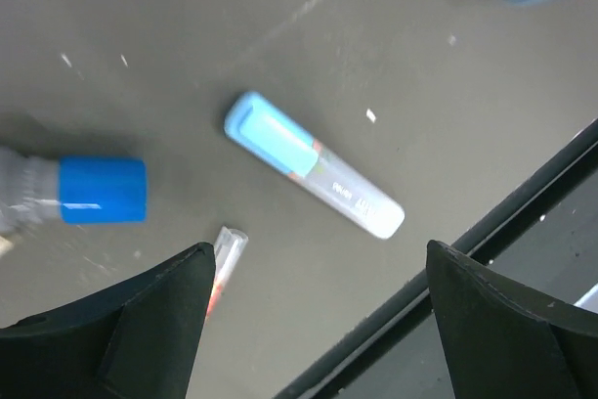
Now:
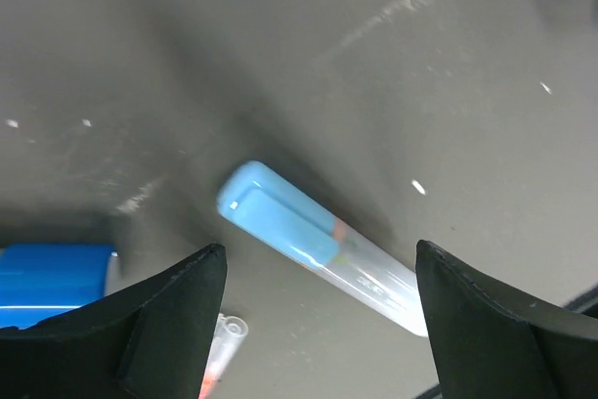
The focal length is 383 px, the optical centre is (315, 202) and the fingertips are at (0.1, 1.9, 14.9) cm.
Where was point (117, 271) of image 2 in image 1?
[151, 185]
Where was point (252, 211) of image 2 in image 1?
[252, 128]
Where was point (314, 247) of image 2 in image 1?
[298, 158]
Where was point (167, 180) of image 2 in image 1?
[185, 107]
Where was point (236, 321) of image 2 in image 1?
[238, 232]
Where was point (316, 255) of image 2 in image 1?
[299, 165]
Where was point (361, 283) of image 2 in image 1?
[334, 190]
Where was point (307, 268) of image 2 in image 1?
[292, 179]
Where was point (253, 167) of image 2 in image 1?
[251, 95]
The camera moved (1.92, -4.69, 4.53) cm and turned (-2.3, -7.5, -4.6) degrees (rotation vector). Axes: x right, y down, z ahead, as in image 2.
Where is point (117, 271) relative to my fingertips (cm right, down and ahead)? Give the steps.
In image 1: (151, 185)
Lens distortion: small
With the camera's turn undone = (151, 185) rotated by (2.3, 7.5, 4.6) degrees = (209, 160)
Disparity in y = 160 − 271 = -111 px
Pixels from centre = 160 − 202 = -42 px
Depth = (focal length × move down − pixels from centre × move ahead) / disparity = (383 × (-4.69) − (-42) × 4.53) / (-111) = (-1796.27 − (-190.26)) / (-111) = -1606.01 / (-111) = 14.5 cm
Right of the camera = (x − centre x) × depth / focal length = (117 − 315) × 14.5 / 383 = -7.5 cm
Down from the camera = (y − centre y) × depth / focal length = (271 − 202) × 14.5 / 383 = 2.6 cm
From the fingertips = (right, down, depth) − fingertips = (-7.5, 2.6, 14.5) − (0.1, 1.9, 14.9) = (-7.6, 0.7, -0.4) cm
Would the fingertips close on that exact spot? no
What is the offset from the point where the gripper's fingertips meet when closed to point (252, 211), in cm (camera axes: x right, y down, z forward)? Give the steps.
In image 1: (252, 128)
Lens distortion: small
With the camera's turn undone = (252, 128) rotated by (2.3, 7.5, 4.6) degrees = (309, 110)
Disparity in y = 110 − 211 = -101 px
Pixels from centre = 110 − 202 = -92 px
Depth = (focal length × move down − pixels from centre × move ahead) / disparity = (383 × (-4.69) − (-92) × 4.53) / (-101) = (-1796.27 − (-416.76)) / (-101) = -1379.51 / (-101) = 13.7 cm
Right of the camera = (x − centre x) × depth / focal length = (252 − 315) × 13.7 / 383 = -2.3 cm
Down from the camera = (y − centre y) × depth / focal length = (211 − 202) × 13.7 / 383 = 0.3 cm
From the fingertips = (right, down, depth) − fingertips = (-2.3, 0.3, 13.7) − (0.1, 1.9, 14.9) = (-2.4, -1.6, -1.2) cm
Would the fingertips close on that exact spot? no
